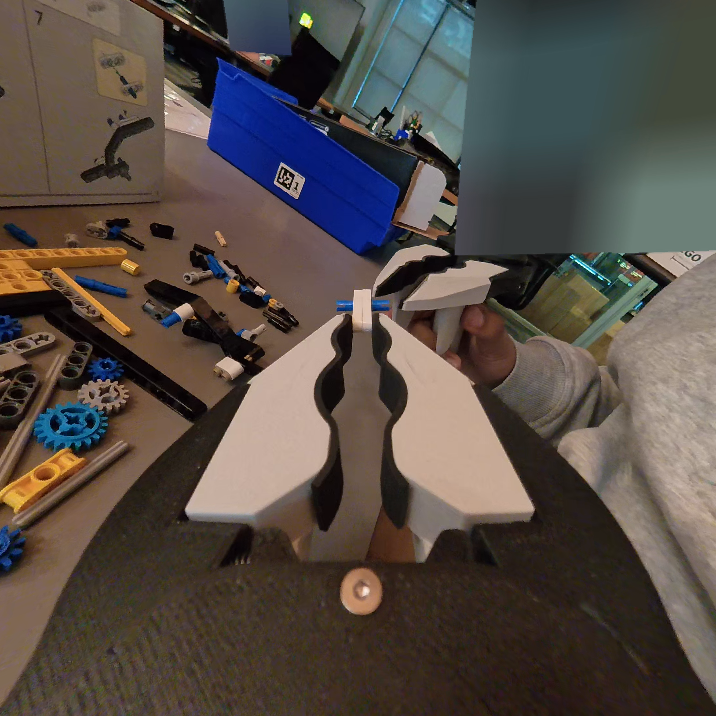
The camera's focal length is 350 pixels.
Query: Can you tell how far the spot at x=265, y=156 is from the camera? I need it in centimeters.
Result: 47.0
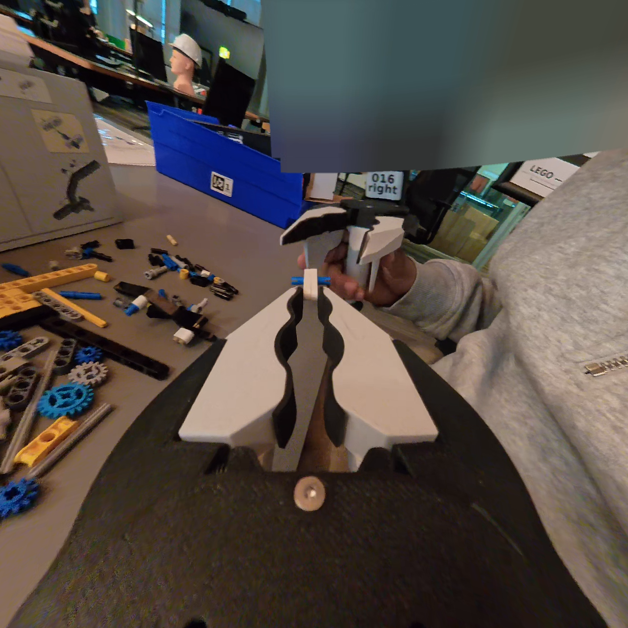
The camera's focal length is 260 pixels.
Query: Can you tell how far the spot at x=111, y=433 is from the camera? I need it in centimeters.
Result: 14.1
